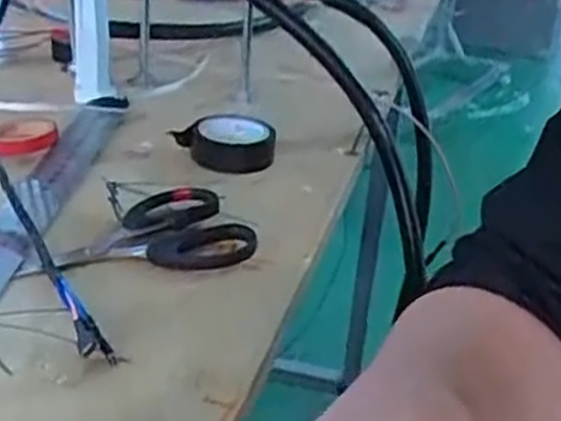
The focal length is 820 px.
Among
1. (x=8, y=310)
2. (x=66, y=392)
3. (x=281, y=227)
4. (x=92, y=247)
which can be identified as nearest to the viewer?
(x=66, y=392)

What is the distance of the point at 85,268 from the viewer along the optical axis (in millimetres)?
379

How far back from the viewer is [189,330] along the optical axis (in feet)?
1.136

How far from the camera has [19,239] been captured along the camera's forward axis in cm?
40.3

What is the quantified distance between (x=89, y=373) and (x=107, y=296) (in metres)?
0.054

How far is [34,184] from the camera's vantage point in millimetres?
437

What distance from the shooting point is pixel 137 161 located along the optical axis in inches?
19.70

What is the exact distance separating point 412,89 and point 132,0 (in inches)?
12.91

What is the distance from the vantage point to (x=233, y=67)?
65.3 centimetres

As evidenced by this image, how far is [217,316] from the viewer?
35.6 cm

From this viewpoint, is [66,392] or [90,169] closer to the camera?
[66,392]

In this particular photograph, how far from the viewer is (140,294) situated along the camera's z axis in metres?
0.369

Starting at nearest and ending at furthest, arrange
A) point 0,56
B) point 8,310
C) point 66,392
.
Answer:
point 66,392 → point 8,310 → point 0,56

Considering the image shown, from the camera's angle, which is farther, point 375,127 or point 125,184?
point 375,127

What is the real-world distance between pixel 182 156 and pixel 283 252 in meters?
0.128

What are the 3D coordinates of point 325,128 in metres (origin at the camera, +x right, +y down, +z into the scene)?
(0.032, -0.058, 0.577)

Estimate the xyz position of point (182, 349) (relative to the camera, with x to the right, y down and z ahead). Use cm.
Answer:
(-4.0, 5.7, 33.4)

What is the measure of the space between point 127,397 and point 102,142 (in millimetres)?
237

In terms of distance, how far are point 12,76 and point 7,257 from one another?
291 millimetres

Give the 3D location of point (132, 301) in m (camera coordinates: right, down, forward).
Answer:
(-0.066, 0.040, 0.364)

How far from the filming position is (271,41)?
0.669 m

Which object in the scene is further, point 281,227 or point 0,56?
point 0,56

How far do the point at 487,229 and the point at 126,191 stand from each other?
0.676ft
